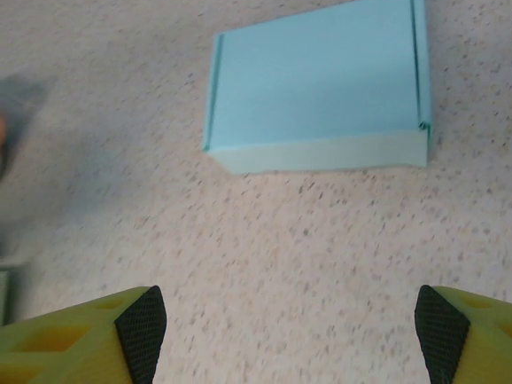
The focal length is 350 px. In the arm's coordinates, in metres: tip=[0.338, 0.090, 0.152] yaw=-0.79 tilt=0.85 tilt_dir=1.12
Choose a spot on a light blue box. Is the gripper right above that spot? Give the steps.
Light blue box: at (323, 89)
Where the gripper would land: (369, 297)
Gap right in the image ≈ -0.012 m
Gap up in the image ≈ 0.129 m
Image right, in the arm's axes = (cos(yaw), sin(yaw)) = (cos(-0.79), sin(-0.79)) = (0.704, -0.710)
Image up, in the arm's axes = (-sin(yaw), cos(yaw)) = (0.710, 0.704)
Move = gap right × image right + gap up × image up = -0.012 × (0.704, -0.710) + 0.129 × (0.710, 0.704) = (0.083, 0.099) m
Target = tip + move = (0.338, 0.090) + (0.083, 0.099) = (0.421, 0.189) m
Length of the move = √(0.083² + 0.099²) = 0.129 m
Lined up (within 0.02 m)? 0.129 ≥ 0.02, so no
